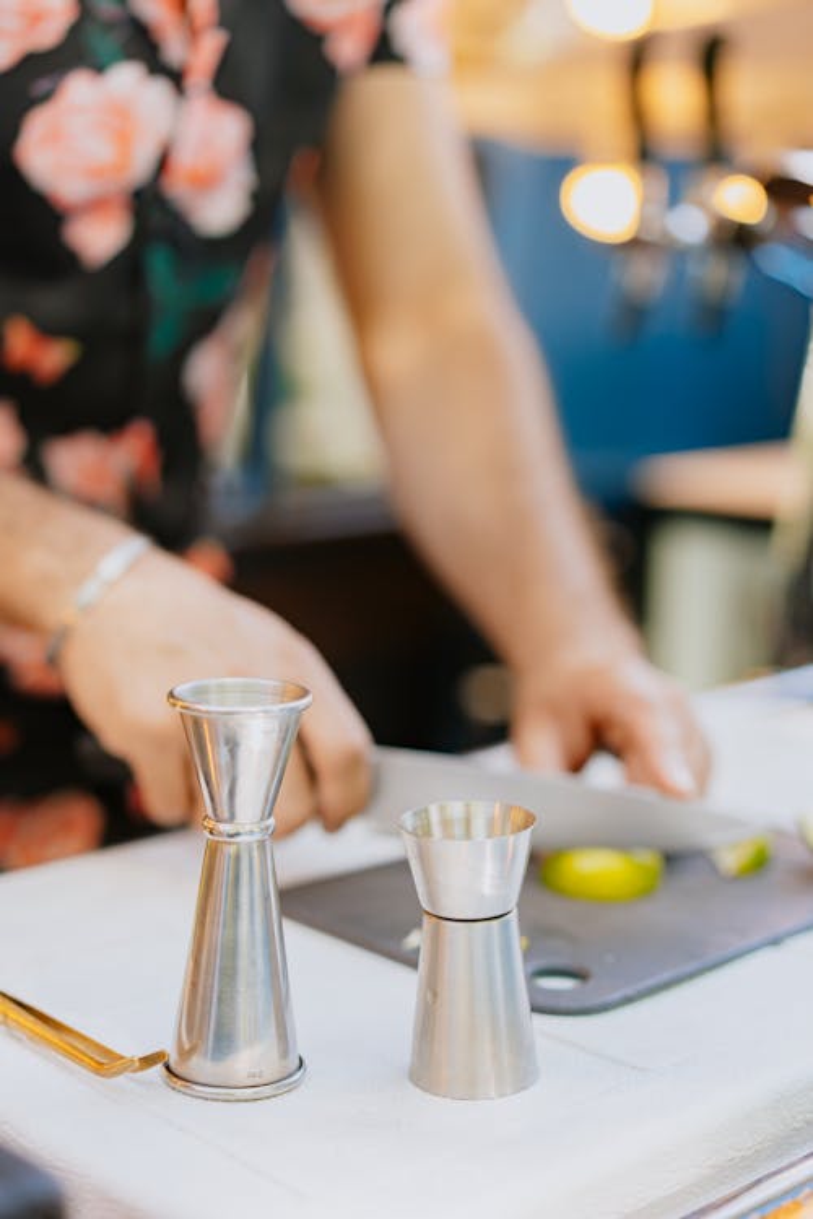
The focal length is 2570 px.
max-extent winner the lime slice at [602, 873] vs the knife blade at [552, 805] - The knife blade
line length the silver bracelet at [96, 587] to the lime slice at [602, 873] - 23.7cm
